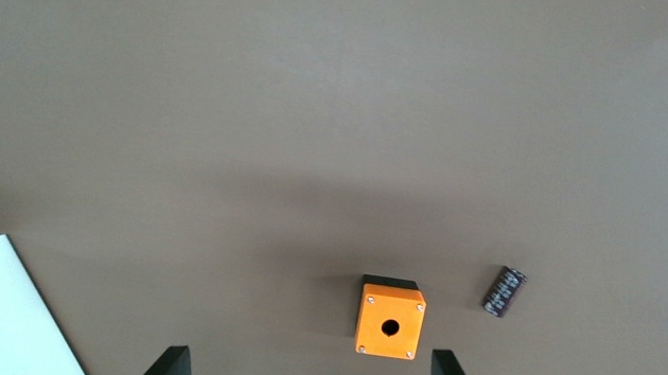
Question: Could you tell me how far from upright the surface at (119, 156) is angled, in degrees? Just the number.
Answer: 90

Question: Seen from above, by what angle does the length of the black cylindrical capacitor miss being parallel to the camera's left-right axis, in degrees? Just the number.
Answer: 62

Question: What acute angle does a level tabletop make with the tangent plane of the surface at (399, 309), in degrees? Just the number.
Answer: 2

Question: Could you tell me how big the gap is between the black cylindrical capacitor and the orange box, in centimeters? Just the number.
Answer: 9.0

